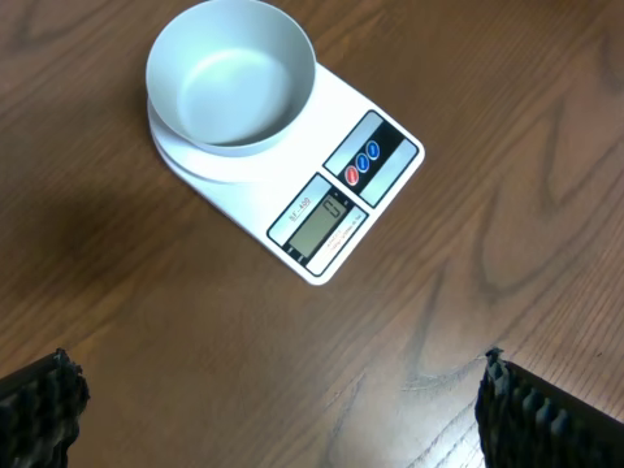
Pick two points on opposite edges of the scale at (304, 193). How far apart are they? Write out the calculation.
Real size ≈ 15.3 cm
Edge pixels: (222, 212), (333, 75)
Size in the image = √((333 − 222)² + (212 − 75)²) = 176 px
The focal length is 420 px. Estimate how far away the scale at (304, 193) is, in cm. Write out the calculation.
Depth = focal length × real size / size in the image = 420 × 15.3 / 176 = 36.5 cm
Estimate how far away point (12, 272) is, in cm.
34.8
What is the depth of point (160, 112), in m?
0.29
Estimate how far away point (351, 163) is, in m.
0.35
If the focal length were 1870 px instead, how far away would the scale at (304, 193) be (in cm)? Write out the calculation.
Depth = focal length × real size / size in the image = 1870 × 15.3 / 176 = 162.6 cm
